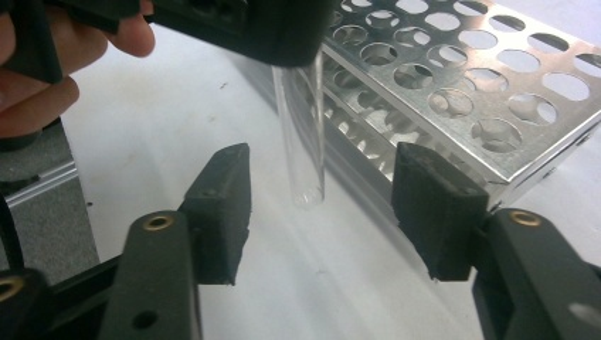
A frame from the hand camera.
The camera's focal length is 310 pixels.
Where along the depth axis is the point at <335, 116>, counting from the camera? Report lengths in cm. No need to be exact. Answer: 21 centimetres
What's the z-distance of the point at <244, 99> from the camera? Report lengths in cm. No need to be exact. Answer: 26 centimetres
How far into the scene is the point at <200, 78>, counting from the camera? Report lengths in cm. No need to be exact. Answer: 28 centimetres
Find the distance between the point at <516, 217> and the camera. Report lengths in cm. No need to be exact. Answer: 7 centimetres
